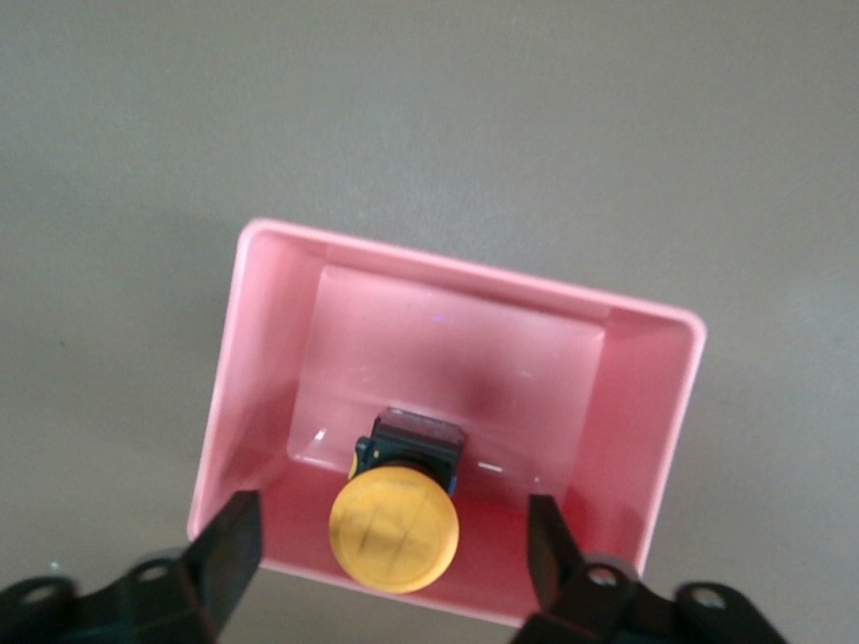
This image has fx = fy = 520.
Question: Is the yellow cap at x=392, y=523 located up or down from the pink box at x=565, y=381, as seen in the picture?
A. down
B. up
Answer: A

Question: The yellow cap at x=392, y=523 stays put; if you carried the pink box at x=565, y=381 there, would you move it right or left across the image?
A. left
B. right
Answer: A

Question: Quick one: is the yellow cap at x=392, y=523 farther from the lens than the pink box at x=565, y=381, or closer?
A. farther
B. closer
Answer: B

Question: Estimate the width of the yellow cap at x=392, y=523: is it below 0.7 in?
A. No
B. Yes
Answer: A

